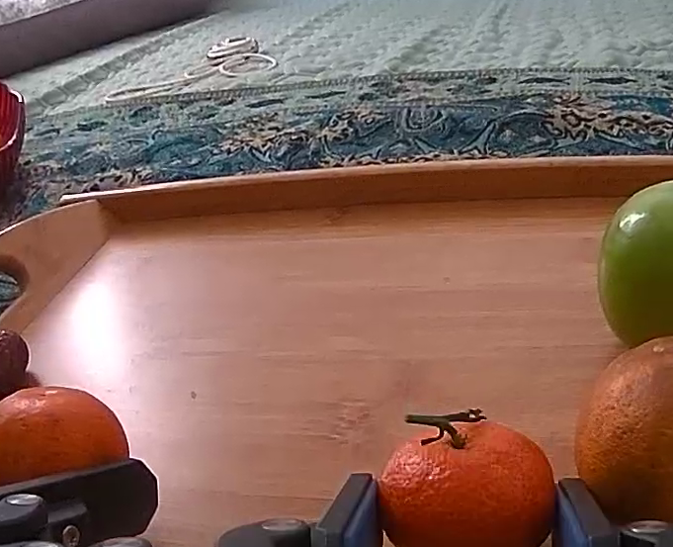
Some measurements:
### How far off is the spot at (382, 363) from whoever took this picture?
242 millimetres

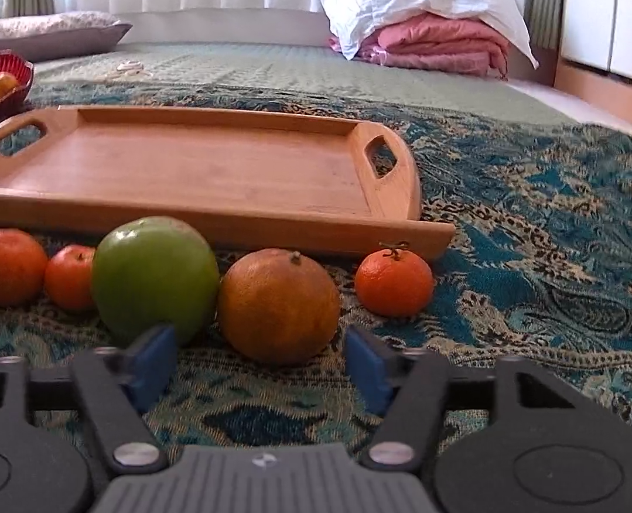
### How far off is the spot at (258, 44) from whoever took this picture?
1564 millimetres

